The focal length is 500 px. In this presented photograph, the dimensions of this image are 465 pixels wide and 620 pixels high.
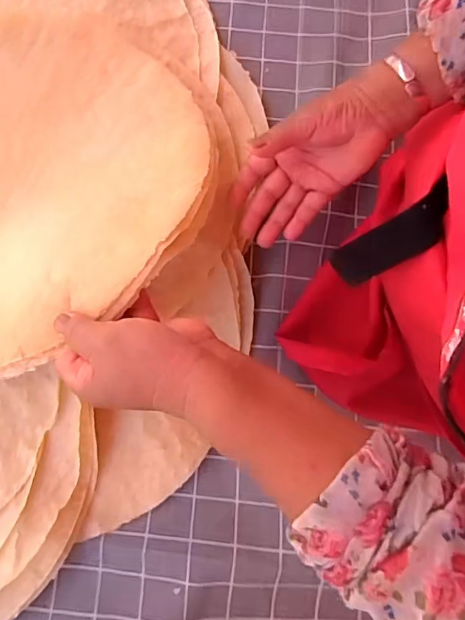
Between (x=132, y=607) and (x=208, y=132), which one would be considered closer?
(x=208, y=132)

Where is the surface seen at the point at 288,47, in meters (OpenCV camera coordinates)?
(0.064, -0.297, 0.527)

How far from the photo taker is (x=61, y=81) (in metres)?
0.45

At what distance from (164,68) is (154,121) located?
7.3cm

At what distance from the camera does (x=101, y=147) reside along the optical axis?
0.44 m

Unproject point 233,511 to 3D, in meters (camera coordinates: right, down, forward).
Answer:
(-0.002, 0.178, 0.497)

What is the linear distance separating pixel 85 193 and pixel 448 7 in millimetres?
315

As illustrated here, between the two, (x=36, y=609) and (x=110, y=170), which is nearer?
(x=110, y=170)

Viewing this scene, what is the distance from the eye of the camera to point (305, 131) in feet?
1.26

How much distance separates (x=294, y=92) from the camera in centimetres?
52.3

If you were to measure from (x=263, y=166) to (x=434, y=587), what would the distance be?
314 millimetres

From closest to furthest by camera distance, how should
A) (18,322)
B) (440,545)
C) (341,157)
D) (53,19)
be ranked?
(440,545) < (18,322) < (341,157) < (53,19)

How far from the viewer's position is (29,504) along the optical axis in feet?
1.50

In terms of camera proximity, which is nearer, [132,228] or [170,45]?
[132,228]

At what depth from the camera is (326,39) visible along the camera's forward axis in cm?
52.7

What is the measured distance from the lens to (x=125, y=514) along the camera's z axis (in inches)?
19.03

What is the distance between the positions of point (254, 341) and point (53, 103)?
30.7 cm

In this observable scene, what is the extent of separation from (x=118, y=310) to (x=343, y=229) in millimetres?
286

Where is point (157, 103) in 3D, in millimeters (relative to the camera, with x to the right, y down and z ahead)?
(-72, -201, 450)

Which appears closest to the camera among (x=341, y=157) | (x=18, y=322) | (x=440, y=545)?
(x=440, y=545)

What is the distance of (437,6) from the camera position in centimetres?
34.9

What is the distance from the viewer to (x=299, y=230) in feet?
1.47
